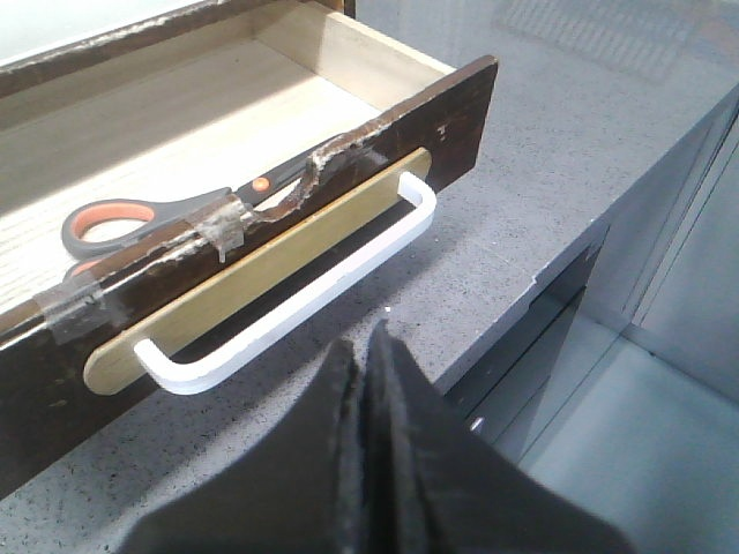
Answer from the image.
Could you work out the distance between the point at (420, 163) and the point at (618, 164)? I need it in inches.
13.1

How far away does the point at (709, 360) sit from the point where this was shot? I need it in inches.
49.8

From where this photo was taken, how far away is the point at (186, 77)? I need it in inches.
16.5

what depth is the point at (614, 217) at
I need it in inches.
22.0

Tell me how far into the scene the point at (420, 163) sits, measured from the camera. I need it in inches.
12.2

